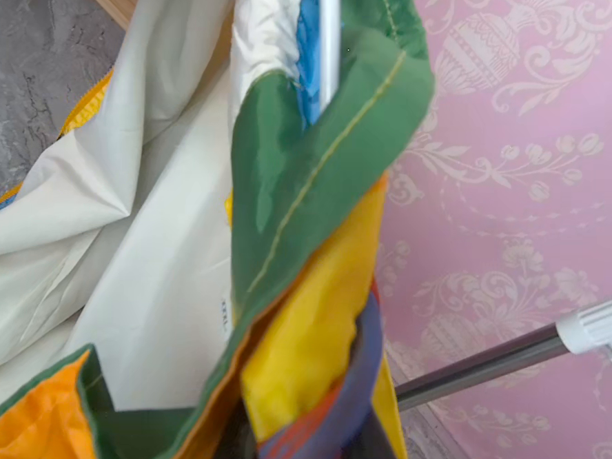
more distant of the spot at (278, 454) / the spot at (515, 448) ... the spot at (515, 448)
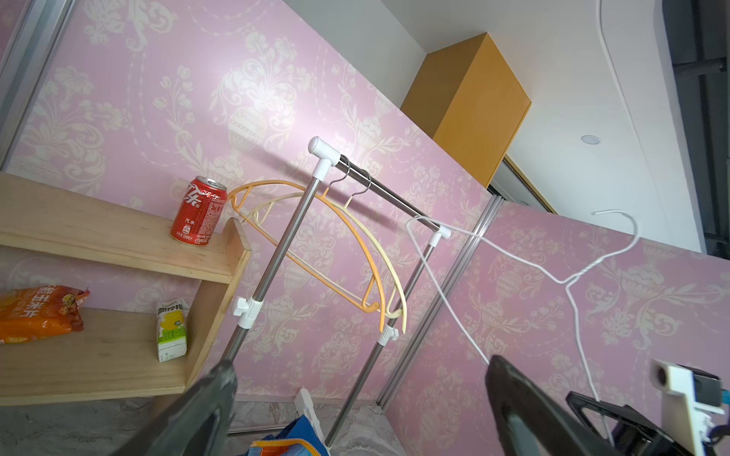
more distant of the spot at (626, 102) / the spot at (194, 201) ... the spot at (626, 102)
